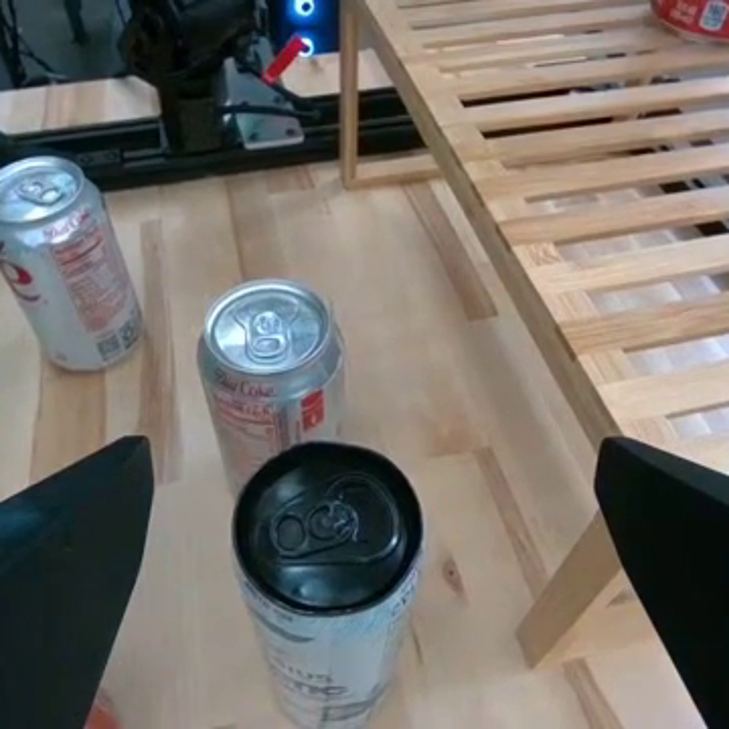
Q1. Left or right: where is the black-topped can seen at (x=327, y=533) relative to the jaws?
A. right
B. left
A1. B.

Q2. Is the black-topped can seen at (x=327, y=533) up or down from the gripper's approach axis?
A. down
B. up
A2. A.

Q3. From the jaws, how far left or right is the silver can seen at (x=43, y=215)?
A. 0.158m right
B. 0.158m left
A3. B.

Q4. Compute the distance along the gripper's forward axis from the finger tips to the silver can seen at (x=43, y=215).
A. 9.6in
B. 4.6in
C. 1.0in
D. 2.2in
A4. A.

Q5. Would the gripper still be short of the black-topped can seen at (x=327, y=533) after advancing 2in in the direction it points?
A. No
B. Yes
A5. B.

